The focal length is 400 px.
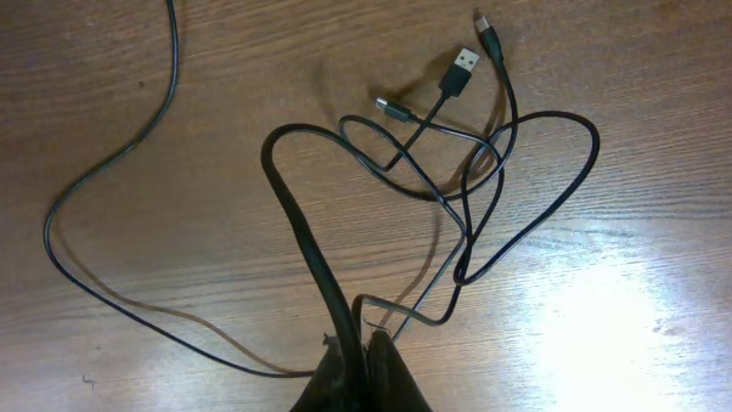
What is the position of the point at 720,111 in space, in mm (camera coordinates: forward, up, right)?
(246, 60, 225)

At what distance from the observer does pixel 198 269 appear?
32.1 cm

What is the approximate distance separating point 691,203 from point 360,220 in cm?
23.0

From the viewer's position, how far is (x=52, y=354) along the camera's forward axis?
0.368m

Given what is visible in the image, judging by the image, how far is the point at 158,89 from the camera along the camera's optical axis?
0.897 feet

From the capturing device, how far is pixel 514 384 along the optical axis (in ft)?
1.093

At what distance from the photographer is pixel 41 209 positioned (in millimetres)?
315

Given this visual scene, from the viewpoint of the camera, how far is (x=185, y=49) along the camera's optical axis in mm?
263

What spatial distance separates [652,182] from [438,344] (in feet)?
0.647

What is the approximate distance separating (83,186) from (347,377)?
1.058 feet

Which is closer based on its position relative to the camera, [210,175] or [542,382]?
[210,175]

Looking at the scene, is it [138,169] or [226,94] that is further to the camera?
[138,169]

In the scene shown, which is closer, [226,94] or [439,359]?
[226,94]

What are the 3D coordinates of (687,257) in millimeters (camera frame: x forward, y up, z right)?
(281, -37, 232)

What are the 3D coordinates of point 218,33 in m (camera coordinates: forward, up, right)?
(0.258, 0.113, -0.097)

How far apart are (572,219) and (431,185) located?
104mm

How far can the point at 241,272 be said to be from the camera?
0.318 metres

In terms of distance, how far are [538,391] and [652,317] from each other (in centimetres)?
10.9

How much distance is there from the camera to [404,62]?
25.3cm

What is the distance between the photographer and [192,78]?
26.9cm

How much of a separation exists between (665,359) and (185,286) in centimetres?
39.4
